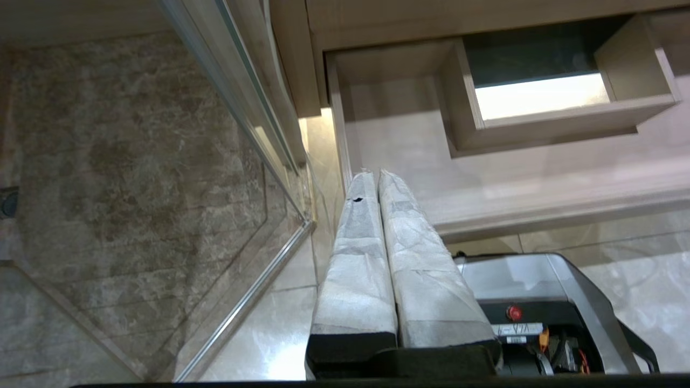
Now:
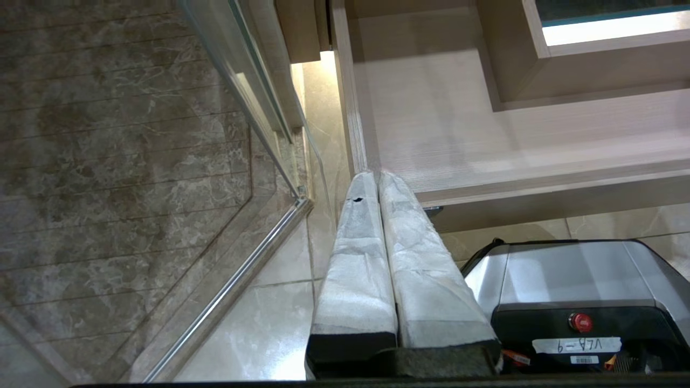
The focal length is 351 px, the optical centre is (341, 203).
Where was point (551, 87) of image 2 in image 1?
[492, 141]
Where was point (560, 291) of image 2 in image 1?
[500, 290]
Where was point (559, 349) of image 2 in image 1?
[499, 332]
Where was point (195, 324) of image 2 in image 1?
[226, 322]
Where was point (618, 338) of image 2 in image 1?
[540, 324]
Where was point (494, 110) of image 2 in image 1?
[451, 157]
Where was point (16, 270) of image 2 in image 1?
[80, 281]
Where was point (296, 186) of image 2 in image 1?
[303, 211]
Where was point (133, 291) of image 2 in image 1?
[174, 297]
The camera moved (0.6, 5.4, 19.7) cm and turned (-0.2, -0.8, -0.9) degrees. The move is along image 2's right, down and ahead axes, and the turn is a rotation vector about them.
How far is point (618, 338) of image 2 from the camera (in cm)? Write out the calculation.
In image 1: (540, 324)
Lens distortion: small
Without the rotation = (540, 324) rotated by (0.2, 0.8, 0.9) degrees = (544, 327)
Disparity in x = 544 - 618 = -74 px
Pixels from centre = 544 - 341 = 203 px
Depth = (focal length · move right - pixels from centre · move ahead) / disparity = (351 · 0.6 - 203 · 19.7) / (-74) = (210.6 - 3999.1) / (-74) = -3788.5 / (-74) = 51.2 cm
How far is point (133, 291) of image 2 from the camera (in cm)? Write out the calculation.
In image 1: (174, 297)
Lens distortion: small
Without the rotation = (174, 297) rotated by (0.2, 0.8, 0.9) degrees = (179, 293)
Disparity in x = 179 - 133 = 46 px
Pixels from centre = 179 - 341 = -162 px
Depth = (focal length · move right - pixels from centre · move ahead) / disparity = (351 · 0.6 - (-162) · 19.7) / 46 = (210.6 - (-3191.4)) / 46 = 3402 / 46 = 74.0 cm
